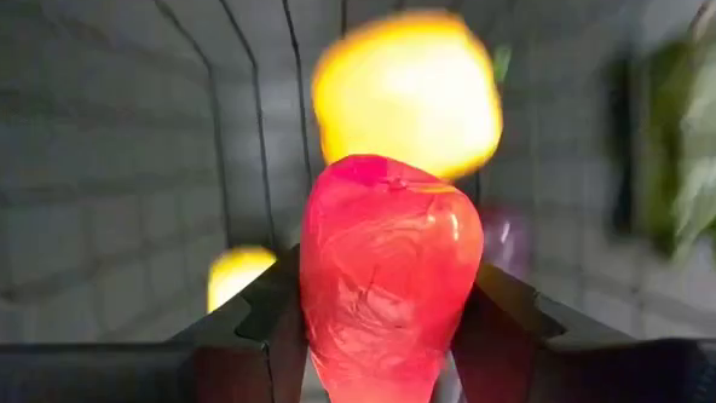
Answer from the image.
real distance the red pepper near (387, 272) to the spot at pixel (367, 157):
1.0 inches.
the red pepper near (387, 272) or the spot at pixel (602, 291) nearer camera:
The red pepper near (387, 272).
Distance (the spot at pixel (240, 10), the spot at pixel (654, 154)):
9.7 inches.
